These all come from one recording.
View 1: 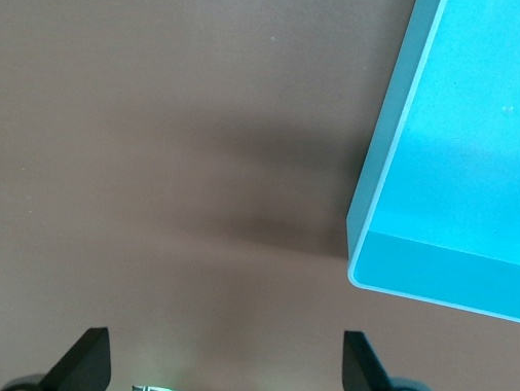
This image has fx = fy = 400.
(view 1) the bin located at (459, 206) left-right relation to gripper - Right
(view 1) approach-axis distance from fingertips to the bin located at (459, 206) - 0.242 m
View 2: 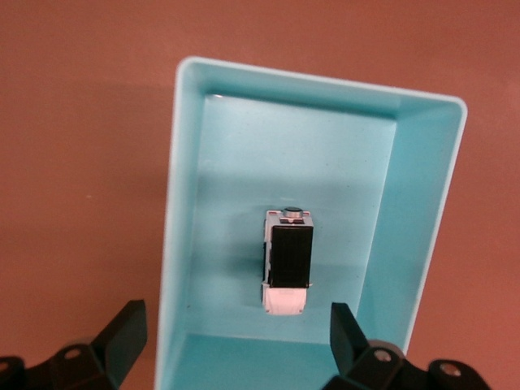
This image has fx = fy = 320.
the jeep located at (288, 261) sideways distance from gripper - Right by 0.039 m
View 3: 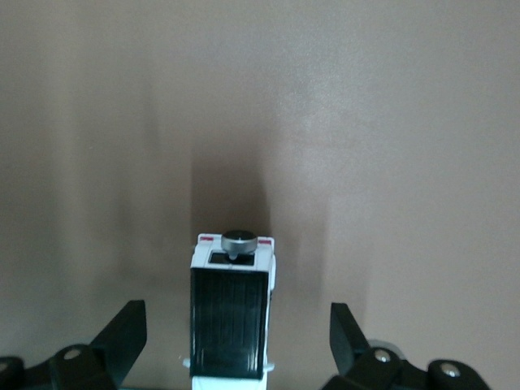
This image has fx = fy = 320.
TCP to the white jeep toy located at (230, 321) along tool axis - 0.006 m
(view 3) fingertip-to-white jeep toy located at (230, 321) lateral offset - Left by 0.006 m
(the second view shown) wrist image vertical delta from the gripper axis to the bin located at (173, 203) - Up by 0.041 m
